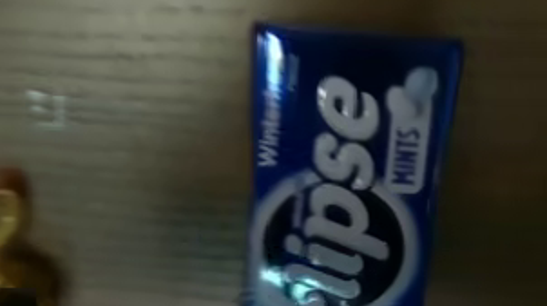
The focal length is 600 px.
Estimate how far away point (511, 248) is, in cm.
13.4
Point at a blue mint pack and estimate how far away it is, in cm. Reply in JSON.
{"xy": [345, 241], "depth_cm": 10.7}
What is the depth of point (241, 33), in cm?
12.7
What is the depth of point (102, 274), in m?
0.136
